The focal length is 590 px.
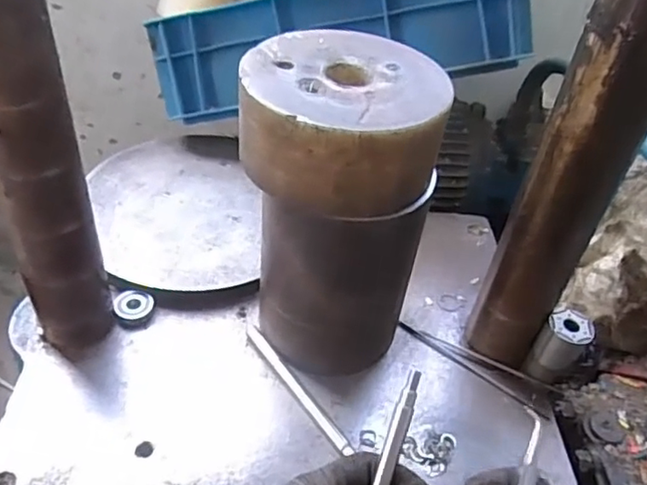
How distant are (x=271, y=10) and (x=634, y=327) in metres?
0.554

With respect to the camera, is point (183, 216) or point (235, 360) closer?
point (235, 360)

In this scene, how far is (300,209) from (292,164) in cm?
3.6

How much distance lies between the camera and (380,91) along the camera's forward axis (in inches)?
15.83

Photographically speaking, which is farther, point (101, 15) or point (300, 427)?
point (101, 15)

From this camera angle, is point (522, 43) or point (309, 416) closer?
point (309, 416)

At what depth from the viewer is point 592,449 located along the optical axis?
1.958 ft

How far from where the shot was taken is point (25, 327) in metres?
0.538

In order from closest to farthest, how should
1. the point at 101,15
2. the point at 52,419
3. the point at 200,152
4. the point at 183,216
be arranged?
the point at 52,419 → the point at 183,216 → the point at 200,152 → the point at 101,15

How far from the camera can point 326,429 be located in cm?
48.4

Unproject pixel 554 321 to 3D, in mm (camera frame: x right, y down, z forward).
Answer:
(198, 68, 509)

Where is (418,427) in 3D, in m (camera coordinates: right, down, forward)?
(0.079, 0.155, 0.498)

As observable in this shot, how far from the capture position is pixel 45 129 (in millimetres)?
398

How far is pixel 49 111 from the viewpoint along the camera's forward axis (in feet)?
1.296

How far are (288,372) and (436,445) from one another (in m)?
0.138

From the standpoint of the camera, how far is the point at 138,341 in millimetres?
542

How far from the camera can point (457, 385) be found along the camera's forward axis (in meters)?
0.533

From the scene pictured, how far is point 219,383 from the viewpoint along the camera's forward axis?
0.520 m

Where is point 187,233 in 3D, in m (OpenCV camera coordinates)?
(-0.142, -0.009, 0.622)

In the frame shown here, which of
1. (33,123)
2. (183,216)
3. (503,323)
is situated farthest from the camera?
(183,216)

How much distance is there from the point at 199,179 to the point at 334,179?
34.4 cm

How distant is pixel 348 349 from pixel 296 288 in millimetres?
75

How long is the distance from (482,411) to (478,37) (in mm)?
399
